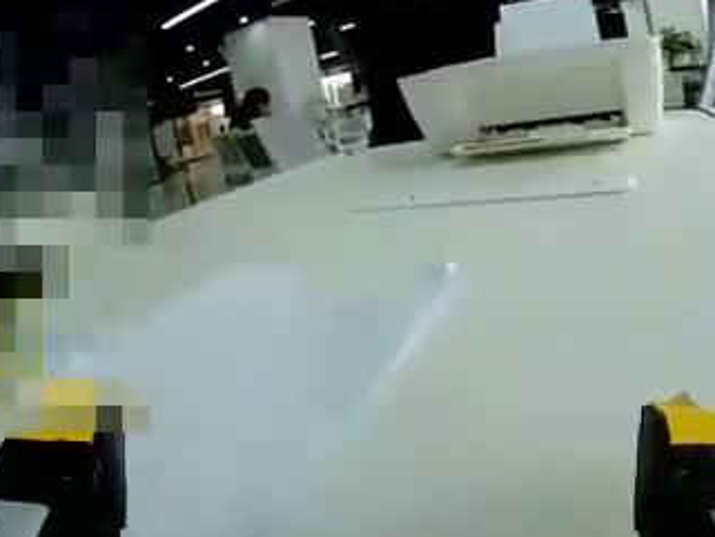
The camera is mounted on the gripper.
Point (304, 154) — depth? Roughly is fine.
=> About 179 cm.
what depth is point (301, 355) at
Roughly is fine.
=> About 24 cm.
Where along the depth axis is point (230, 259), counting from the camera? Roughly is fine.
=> About 45 cm.
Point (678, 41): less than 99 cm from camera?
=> Nope.
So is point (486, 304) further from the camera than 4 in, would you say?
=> Yep.
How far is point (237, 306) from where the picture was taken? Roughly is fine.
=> About 32 cm.
